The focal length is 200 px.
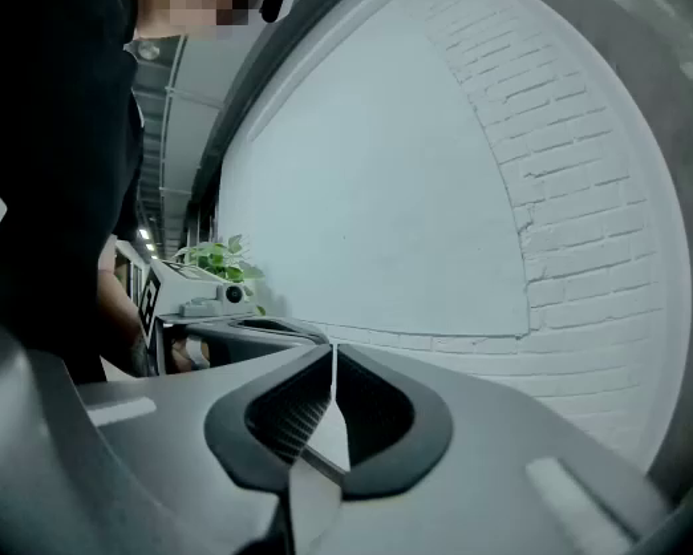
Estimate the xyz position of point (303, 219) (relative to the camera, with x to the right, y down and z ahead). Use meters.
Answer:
(-0.222, -0.294, 0.985)

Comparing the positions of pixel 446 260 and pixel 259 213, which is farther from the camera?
pixel 259 213

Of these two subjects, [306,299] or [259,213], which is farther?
[259,213]

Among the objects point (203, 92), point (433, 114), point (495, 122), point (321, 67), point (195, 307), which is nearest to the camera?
point (195, 307)

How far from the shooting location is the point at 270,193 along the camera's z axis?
1.24m

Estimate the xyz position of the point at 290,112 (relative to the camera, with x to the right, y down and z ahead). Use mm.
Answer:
(-381, -1106, 1060)

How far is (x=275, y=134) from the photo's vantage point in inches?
46.88

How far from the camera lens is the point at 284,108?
1107mm

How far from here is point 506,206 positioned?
0.41 meters

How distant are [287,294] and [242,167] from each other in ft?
4.82

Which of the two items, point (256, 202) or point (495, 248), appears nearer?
point (495, 248)

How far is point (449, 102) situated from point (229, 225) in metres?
2.20

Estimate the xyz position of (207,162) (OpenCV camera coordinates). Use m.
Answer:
(-2.055, -1.643, 2.299)

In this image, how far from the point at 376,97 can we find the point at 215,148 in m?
2.59

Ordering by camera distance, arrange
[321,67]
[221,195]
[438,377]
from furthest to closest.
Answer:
1. [221,195]
2. [321,67]
3. [438,377]

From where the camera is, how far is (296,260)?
1043mm

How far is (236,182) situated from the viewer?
5.779ft

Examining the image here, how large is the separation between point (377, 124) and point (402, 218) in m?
0.40

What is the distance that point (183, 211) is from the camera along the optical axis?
3208 mm

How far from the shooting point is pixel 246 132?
1654 mm

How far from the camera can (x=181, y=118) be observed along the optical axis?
49.57 inches

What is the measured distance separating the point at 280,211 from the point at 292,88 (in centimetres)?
91.2

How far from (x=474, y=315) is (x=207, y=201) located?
13.628 ft
